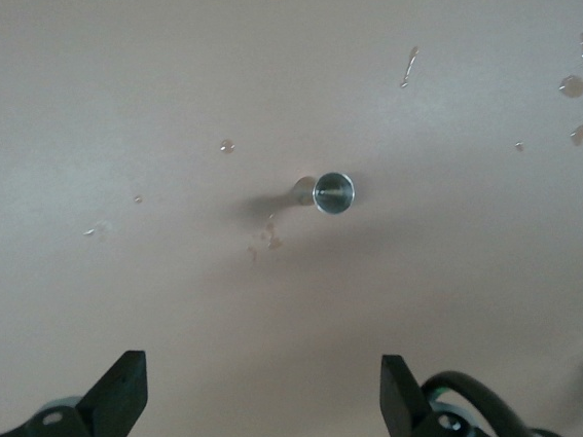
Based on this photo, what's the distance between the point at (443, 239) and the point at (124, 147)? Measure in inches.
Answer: 18.8 inches.
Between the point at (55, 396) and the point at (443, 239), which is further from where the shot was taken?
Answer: The point at (443, 239).
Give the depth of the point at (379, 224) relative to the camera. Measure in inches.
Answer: 23.3 inches.
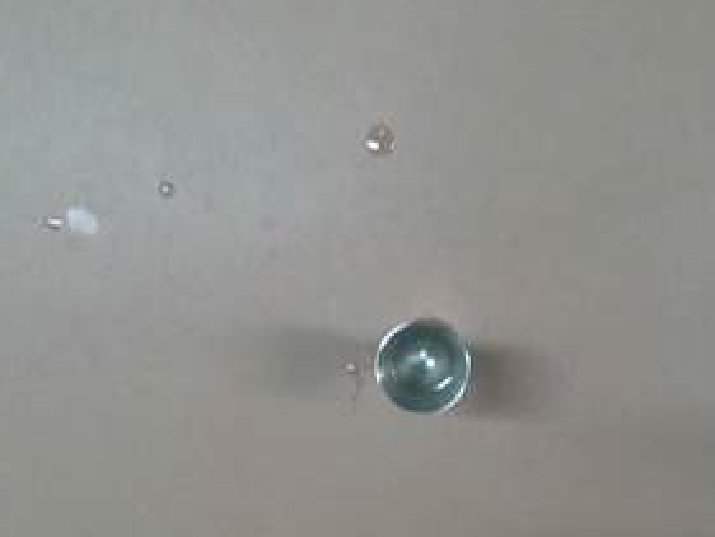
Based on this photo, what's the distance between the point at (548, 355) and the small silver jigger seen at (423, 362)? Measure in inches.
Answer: 4.6 inches.
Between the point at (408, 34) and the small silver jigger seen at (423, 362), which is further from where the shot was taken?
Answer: The point at (408, 34).
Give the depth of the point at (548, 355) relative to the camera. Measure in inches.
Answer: 24.0 inches.
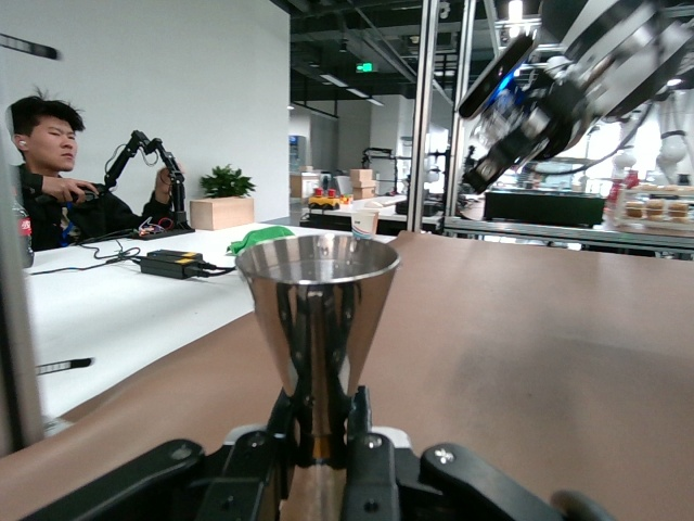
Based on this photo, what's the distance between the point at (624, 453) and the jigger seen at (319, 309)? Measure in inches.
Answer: 13.1 inches.
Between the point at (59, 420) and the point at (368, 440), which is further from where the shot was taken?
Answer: The point at (59, 420).
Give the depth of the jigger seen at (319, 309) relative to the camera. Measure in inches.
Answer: 4.3 inches.
